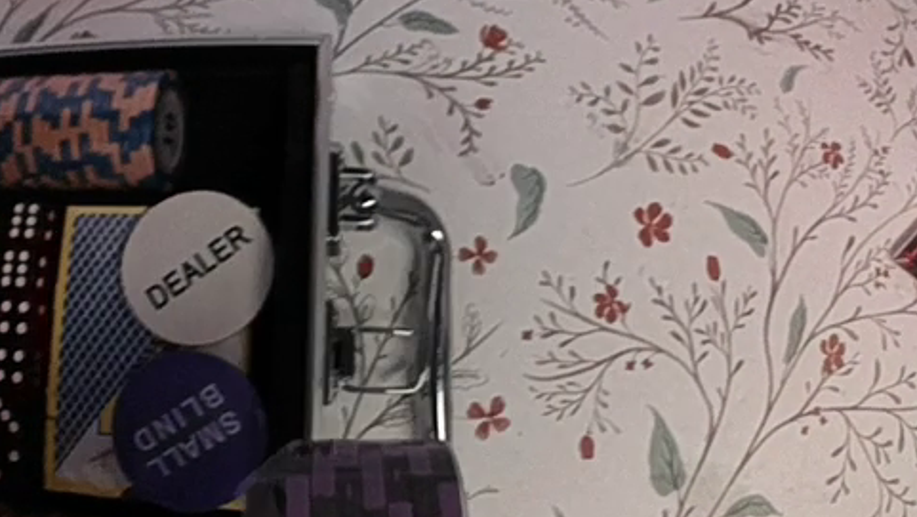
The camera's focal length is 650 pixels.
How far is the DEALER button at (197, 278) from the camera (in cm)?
19.5
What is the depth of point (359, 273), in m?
0.216
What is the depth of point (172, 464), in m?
0.171
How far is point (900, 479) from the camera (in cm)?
20.2
